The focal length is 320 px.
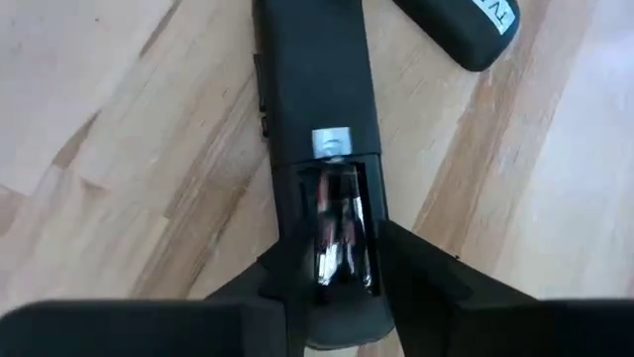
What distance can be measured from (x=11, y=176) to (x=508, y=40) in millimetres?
205

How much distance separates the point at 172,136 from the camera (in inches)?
4.68

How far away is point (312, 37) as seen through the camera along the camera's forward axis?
0.381 ft

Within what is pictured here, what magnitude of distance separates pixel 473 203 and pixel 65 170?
16.4 centimetres

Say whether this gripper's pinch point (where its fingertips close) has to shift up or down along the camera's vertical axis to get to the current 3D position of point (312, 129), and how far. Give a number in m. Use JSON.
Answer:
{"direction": "up", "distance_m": 0.037}

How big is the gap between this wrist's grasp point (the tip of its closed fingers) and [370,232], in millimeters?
8

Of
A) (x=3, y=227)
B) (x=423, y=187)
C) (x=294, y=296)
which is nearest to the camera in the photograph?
(x=294, y=296)

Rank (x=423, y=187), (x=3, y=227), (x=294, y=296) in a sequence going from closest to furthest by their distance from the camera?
(x=294, y=296) → (x=3, y=227) → (x=423, y=187)

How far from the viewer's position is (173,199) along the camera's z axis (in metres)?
0.118

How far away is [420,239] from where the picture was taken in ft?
0.289

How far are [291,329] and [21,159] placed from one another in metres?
0.111

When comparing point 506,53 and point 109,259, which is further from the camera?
point 506,53

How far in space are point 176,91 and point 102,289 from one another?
0.075m

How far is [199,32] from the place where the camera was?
123 mm

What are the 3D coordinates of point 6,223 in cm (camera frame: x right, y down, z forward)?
(-10.4, 1.4, 10.6)

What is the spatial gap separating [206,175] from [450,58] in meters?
0.121

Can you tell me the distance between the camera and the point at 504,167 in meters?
0.153

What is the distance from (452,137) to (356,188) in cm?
6.4

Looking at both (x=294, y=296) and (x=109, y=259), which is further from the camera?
(x=109, y=259)

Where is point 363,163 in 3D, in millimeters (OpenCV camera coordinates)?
(15, -6, 114)

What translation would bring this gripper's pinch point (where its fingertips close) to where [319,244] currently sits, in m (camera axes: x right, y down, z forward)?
(-0.010, 0.002, -0.001)

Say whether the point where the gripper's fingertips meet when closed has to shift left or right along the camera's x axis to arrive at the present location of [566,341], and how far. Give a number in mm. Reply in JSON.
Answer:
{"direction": "right", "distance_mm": 18}

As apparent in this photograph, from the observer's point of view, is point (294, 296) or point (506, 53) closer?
point (294, 296)

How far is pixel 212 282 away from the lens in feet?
0.392

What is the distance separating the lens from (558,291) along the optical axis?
0.156m

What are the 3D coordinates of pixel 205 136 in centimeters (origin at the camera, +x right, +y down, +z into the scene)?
(-4.3, -1.7, 12.2)

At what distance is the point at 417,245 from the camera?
0.274 feet
